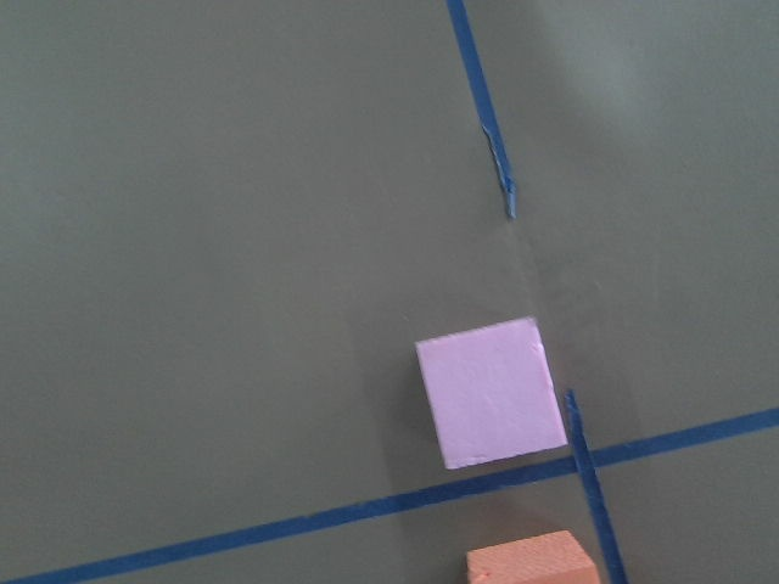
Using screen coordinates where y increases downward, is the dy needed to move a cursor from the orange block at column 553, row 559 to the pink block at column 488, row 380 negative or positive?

negative

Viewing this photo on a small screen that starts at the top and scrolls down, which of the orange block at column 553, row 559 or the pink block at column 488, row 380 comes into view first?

the pink block

